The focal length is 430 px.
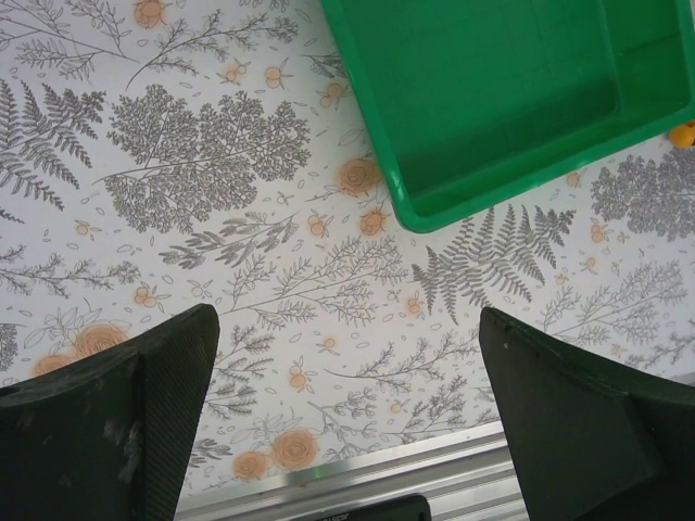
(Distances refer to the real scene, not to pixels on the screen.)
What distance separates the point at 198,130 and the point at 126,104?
5.2cm

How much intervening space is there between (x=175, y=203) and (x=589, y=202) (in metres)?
0.353

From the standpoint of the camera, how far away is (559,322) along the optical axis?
39.7 cm

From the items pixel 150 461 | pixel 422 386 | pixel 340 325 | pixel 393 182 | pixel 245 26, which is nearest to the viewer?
pixel 150 461

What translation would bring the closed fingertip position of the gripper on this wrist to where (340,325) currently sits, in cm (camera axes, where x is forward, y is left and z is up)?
(21.3, 0.3, -3.5)

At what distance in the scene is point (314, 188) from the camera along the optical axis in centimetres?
33.7

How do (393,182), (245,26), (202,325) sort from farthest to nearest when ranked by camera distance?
(245,26), (393,182), (202,325)

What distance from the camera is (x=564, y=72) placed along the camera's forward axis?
35.0 centimetres

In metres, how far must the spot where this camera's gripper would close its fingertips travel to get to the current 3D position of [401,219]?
0.154

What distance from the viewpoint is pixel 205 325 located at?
13.4 centimetres

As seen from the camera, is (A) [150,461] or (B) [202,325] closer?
(A) [150,461]

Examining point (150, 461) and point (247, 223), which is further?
point (247, 223)

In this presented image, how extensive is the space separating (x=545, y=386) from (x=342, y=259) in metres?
0.255

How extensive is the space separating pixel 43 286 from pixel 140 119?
14.5 centimetres

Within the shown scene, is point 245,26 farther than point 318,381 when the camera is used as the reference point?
No

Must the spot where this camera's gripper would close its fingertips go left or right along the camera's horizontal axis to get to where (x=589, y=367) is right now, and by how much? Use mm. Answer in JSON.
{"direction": "right", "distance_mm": 52}

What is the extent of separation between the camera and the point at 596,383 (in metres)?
0.083

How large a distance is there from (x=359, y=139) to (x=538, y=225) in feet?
0.578

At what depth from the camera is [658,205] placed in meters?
0.391

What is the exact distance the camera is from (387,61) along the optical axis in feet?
1.067

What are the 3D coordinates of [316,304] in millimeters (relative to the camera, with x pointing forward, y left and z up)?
(355, 22, -36)

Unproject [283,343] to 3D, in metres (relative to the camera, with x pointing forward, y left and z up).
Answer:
(0.357, 0.050, -0.069)

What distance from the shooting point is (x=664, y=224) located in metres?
0.396

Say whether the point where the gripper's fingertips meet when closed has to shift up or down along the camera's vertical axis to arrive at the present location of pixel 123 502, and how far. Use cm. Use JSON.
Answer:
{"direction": "down", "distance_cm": 2.9}

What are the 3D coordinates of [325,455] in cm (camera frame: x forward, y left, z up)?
(38.3, 1.6, -17.5)

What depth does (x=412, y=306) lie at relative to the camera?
0.369 meters

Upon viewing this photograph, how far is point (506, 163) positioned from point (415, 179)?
78 millimetres
